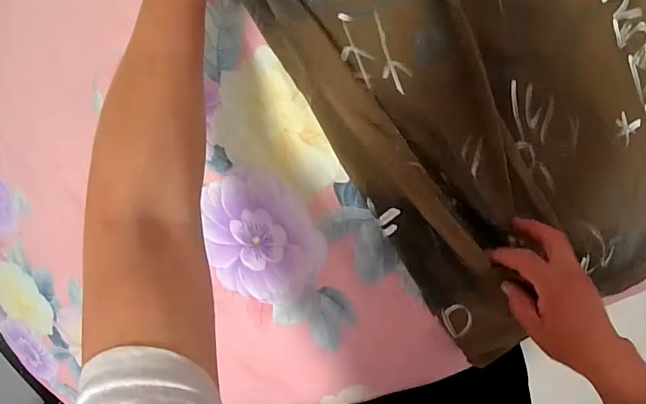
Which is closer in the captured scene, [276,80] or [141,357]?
[141,357]

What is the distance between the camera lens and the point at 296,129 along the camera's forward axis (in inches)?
16.69

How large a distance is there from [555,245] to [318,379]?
14.51 inches

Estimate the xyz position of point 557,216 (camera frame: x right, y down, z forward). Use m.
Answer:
(0.237, 0.013, 0.389)

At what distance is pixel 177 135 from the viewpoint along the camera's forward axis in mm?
261

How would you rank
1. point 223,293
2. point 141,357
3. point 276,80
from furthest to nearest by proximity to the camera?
point 223,293
point 276,80
point 141,357

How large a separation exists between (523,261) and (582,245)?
0.138 metres

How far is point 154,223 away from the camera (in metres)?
0.232

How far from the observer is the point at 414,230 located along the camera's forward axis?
0.432 m

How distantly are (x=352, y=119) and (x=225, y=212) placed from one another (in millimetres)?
193

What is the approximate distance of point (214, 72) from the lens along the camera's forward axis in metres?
0.414

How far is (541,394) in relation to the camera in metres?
1.434

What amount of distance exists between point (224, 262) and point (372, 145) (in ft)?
0.758

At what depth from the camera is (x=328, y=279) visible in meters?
0.478

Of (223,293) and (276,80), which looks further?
(223,293)

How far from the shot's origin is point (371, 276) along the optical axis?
46.2cm

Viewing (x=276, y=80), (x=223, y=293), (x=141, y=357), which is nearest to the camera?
(x=141, y=357)

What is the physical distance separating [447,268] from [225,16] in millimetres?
347

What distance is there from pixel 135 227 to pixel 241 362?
0.383 m

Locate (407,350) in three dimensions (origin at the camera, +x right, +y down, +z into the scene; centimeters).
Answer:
(10.1, 18.2, 49.6)

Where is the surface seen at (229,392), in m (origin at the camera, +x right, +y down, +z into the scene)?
(-0.146, 0.280, 0.586)

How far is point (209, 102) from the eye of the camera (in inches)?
16.73
